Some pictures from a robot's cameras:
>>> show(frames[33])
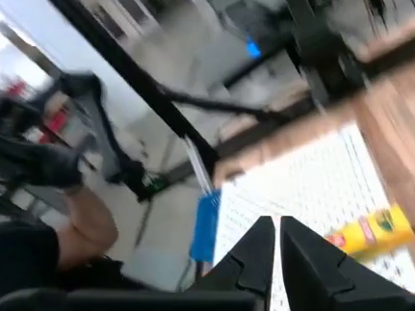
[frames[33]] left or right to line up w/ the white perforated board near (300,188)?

The answer is right.

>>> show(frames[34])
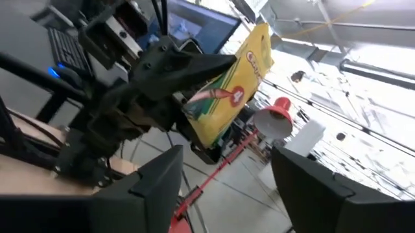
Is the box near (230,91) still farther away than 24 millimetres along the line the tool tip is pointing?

Yep.

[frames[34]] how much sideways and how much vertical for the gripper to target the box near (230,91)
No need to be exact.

I'd say 4 millimetres right and 23 millimetres up.

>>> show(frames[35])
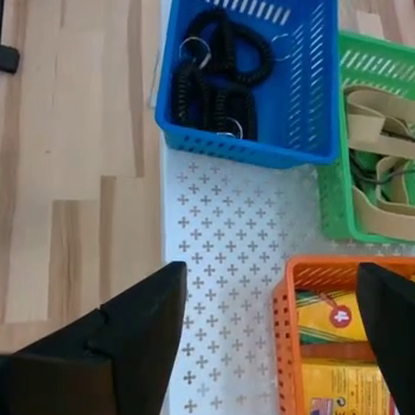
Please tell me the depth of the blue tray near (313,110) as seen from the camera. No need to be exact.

I'd say 269 millimetres.

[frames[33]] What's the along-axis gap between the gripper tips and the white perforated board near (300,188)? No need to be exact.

264 millimetres ahead.

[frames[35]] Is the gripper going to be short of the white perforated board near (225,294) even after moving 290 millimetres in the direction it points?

Nope.

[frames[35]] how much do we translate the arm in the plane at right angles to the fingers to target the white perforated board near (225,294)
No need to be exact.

Shift it 18 millimetres left and 82 millimetres down.

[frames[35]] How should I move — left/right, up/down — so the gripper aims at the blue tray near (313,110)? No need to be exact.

It needs 43 millimetres right and 28 millimetres up.

